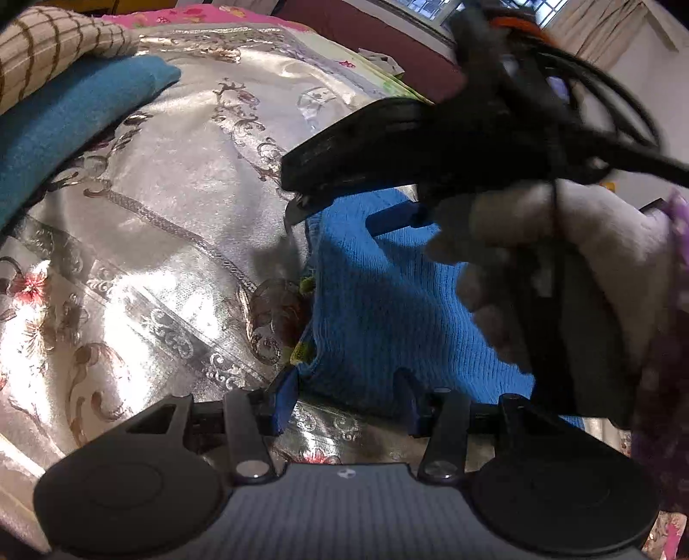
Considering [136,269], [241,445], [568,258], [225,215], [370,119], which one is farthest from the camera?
[225,215]

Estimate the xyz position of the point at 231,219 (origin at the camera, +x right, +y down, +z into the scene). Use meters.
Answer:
(-0.073, -0.050, 0.189)

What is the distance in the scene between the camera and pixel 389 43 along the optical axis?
154.9 centimetres

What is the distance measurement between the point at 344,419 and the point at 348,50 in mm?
1328

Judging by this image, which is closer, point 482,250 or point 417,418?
point 417,418

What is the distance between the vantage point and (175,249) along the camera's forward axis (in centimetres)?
15.5

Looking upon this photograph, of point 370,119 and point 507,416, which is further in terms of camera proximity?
point 370,119

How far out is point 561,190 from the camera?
0.281 ft

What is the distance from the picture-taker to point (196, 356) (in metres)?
0.132

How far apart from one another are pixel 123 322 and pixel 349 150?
0.124 m

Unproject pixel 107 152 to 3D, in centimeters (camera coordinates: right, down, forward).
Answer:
(-17.8, -10.9, 17.0)

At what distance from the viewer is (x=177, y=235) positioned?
0.524 feet

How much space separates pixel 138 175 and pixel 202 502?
0.203 meters

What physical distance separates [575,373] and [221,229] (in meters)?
0.195

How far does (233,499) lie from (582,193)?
12.7 centimetres

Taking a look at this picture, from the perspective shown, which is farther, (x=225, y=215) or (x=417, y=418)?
(x=225, y=215)

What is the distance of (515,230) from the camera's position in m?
0.101

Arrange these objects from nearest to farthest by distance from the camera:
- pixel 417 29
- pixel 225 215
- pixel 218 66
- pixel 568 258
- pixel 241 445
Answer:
pixel 241 445
pixel 568 258
pixel 225 215
pixel 218 66
pixel 417 29

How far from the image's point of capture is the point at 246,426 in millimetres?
78

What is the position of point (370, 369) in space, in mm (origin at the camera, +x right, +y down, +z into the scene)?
(12, 36, 159)

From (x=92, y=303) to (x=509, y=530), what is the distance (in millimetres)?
166

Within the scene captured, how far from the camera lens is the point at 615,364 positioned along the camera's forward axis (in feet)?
0.255

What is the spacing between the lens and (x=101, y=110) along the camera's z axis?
157 millimetres
